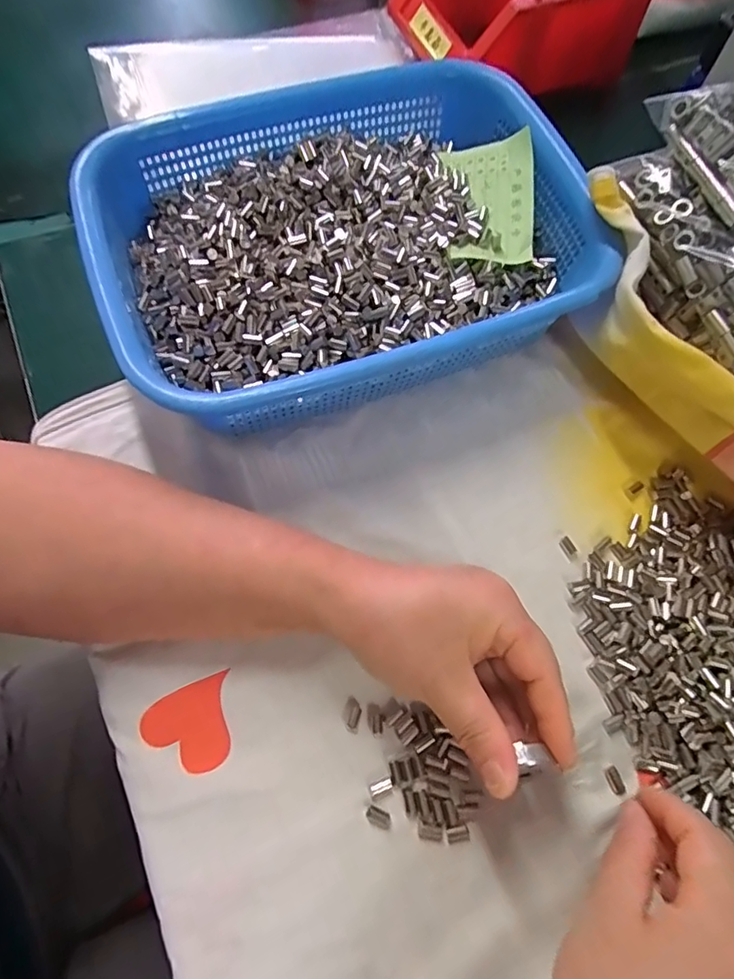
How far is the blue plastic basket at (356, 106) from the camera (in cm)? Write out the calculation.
Opposite edges: (95, 301), (587, 179)
Real size: about 31.4 cm
Size in the image = sqrt((587 - 95)^2 + (301 - 179)^2) = 507 px
Focal length: about 540 px
Distance from the camera = focal length * real size / size in the image = 540 * 31.4 / 507 = 33.4 cm
